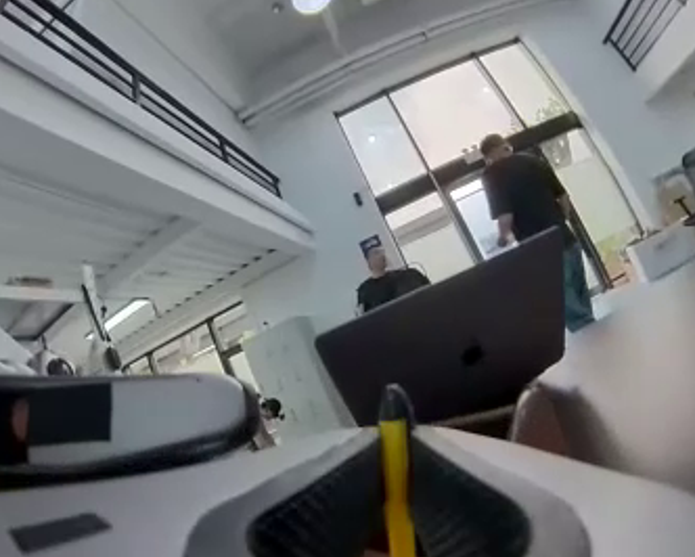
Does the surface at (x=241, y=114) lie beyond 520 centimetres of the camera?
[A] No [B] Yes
A
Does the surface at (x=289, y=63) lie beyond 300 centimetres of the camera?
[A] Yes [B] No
A
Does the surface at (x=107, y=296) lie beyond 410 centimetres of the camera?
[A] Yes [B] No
B
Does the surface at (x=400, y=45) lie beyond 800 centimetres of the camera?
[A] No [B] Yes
A
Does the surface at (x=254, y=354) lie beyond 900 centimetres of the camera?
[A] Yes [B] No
B
